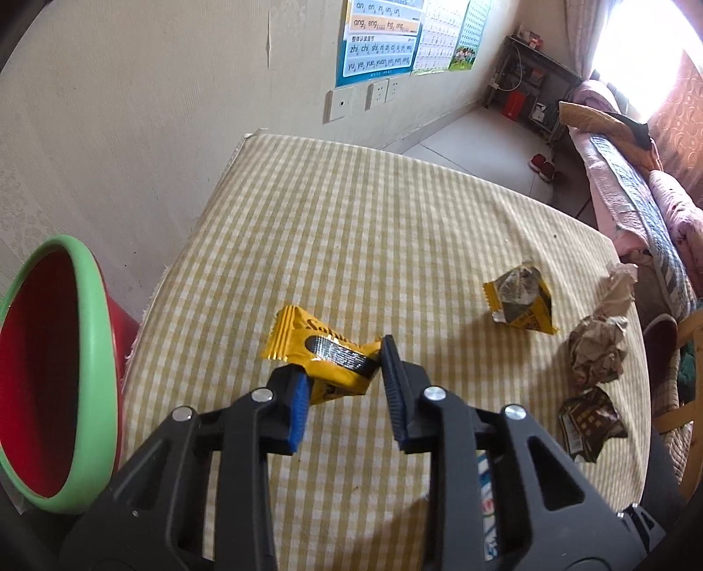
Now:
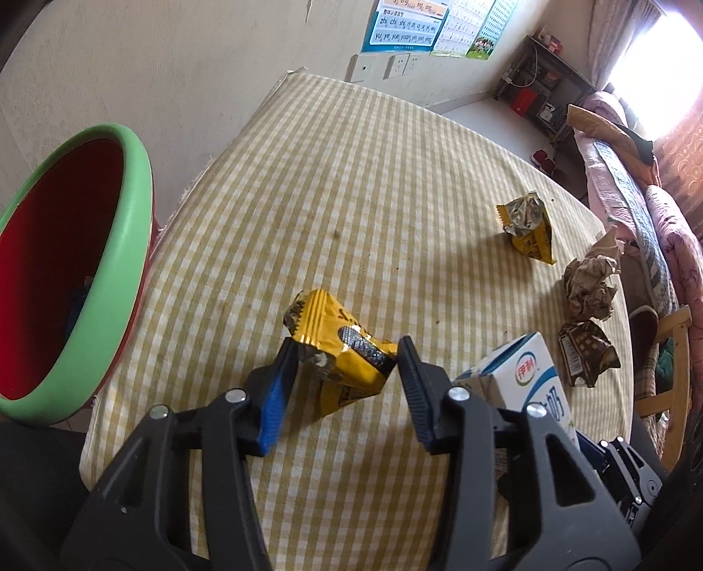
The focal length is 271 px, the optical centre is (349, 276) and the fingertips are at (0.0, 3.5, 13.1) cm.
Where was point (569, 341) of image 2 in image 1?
[569, 419]
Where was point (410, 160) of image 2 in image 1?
[380, 236]
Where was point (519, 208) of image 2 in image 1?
[510, 281]
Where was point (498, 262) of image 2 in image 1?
[487, 350]
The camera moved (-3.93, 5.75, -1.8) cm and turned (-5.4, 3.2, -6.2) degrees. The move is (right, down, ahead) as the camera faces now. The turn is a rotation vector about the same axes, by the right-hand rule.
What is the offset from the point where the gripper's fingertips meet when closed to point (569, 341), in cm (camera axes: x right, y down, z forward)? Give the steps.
Same point in image 1: (569, 419)
Lens distortion: too large to triangulate
Depth by eye ≈ 17.0 cm
Right of the camera ≈ 18.8 cm
Down from the camera ≈ 5.6 cm
Offset = (right, down, depth) - fingertips = (18.8, 5.6, 17.0) - (0.0, 3.5, 13.1) = (18.8, 2.1, 3.9) cm
Is that point where the fingertips would close? no
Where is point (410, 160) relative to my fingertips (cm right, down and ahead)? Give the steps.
Same point in image 1: (380, 236)
Lens distortion: too large to triangulate
Depth by eye ≈ 22.9 cm
Right of the camera ≈ 5.6 cm
Down from the camera ≈ -10.7 cm
Offset = (right, down, depth) - fingertips = (5.6, -10.7, 22.9) - (0.0, 3.5, 13.1) = (5.6, -14.2, 9.8) cm
Is that point where the fingertips would close? no
